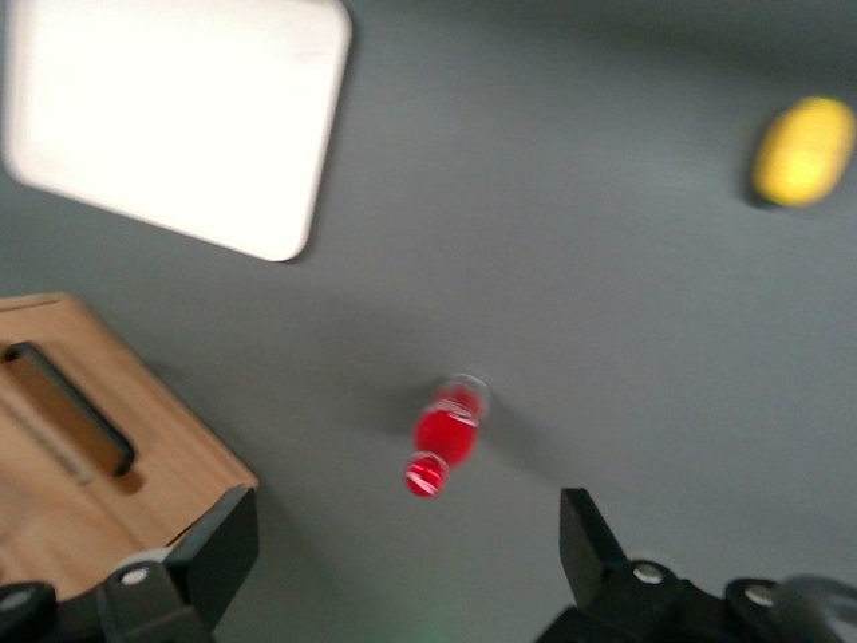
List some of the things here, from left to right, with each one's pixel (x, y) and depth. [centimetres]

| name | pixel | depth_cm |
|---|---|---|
| wooden box | [101, 465] | 50.6 |
| white tray | [206, 119] | 55.6 |
| red bottle | [445, 436] | 43.6 |
| yellow lemon | [805, 152] | 41.9 |

